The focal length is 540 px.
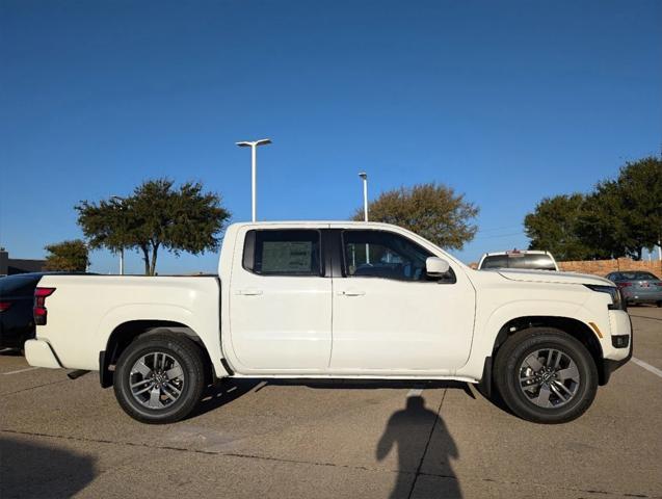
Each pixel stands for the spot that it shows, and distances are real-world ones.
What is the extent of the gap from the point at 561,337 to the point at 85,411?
502 centimetres

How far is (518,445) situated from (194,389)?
9.95ft

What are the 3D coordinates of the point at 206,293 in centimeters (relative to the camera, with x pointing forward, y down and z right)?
(536, 44, -124)

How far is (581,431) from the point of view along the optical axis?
496 centimetres

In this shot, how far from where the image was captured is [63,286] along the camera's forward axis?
18.1ft

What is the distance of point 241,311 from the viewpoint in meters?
5.31

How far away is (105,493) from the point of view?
372 centimetres

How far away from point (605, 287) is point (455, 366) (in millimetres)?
1709

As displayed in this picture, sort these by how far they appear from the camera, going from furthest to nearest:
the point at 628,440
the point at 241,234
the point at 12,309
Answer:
1. the point at 12,309
2. the point at 241,234
3. the point at 628,440

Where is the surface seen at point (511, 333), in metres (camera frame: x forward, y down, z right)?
(5.62, 0.87, 1.89)

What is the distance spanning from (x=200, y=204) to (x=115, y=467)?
90.1 ft

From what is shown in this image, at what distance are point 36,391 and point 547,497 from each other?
20.1 feet

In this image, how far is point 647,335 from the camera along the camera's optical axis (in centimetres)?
1158

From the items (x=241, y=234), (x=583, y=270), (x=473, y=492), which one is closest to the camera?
(x=473, y=492)

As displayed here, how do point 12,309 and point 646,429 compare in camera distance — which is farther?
point 12,309

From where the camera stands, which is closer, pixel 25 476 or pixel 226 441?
pixel 25 476

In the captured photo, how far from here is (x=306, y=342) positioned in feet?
17.2

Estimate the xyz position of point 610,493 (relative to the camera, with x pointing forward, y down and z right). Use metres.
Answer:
(3.62, 1.64, 1.88)

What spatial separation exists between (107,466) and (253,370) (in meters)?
1.60

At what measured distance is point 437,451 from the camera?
4434mm

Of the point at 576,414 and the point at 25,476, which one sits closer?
the point at 25,476

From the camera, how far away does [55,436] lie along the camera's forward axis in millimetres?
4980

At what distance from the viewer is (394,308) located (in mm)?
5215
